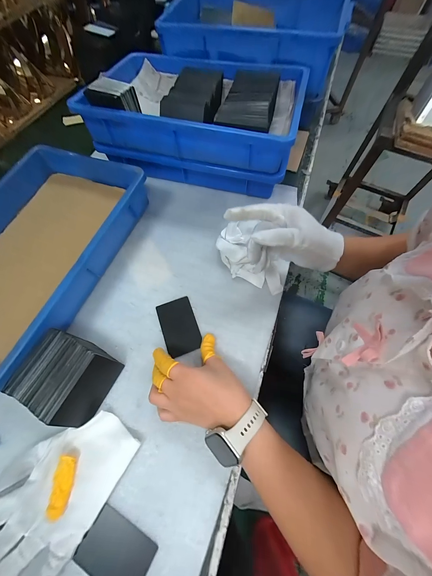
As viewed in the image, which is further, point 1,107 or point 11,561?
point 1,107

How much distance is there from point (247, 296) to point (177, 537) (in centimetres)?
29.3

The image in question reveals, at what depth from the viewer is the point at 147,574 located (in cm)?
22.5

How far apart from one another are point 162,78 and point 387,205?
133.0cm

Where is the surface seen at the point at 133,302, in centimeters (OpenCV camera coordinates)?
(-13.4, 2.3, 35.2)

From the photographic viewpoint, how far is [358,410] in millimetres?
175

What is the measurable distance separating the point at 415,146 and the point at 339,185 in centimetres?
84.1

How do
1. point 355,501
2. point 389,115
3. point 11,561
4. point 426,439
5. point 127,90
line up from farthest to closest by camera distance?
point 389,115 > point 127,90 > point 11,561 > point 355,501 > point 426,439

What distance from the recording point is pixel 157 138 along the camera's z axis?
35.7 cm

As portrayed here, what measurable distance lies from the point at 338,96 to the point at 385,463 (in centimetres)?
226.6

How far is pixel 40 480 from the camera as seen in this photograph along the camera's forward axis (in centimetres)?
24.6

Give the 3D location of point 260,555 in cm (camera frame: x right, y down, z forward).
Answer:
(7.8, 46.6, 37.9)

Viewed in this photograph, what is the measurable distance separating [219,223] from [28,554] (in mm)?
474

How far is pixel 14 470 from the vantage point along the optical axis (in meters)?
0.255

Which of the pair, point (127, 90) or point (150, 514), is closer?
point (150, 514)

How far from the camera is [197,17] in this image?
52.8 cm

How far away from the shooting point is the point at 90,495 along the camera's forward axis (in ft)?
0.805

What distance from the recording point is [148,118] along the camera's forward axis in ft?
1.081

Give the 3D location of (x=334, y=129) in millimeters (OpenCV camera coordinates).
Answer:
(880, -1177, 1614)

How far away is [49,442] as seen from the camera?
26.6 cm

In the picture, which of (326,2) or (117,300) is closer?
(117,300)

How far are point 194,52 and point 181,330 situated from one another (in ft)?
1.815

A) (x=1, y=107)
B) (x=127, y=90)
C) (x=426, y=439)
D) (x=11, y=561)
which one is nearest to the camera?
(x=426, y=439)
